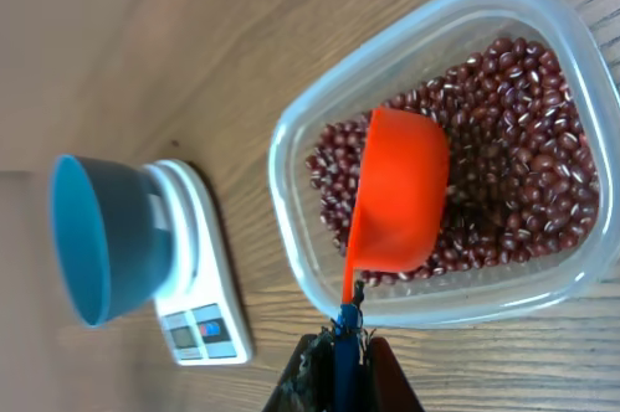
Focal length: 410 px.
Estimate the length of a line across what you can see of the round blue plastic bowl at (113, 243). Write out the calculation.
Actual size ~ 13.9 cm
Opposite edges: (95, 160), (127, 310)
Size in the image = sqrt((127 - 95)**2 + (310 - 160)**2) = 153 px
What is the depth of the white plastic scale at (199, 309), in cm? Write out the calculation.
Actual size ~ 21.2 cm
Opposite edges: (159, 162), (213, 363)
Size in the image = sqrt((213 - 159)**2 + (363 - 162)**2) = 208 px
Depth = focal length * actual size / size in the image = 410 * 21.2 / 208 = 41.8 cm
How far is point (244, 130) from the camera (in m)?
0.360
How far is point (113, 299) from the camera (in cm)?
34.4
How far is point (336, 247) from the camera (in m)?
0.222
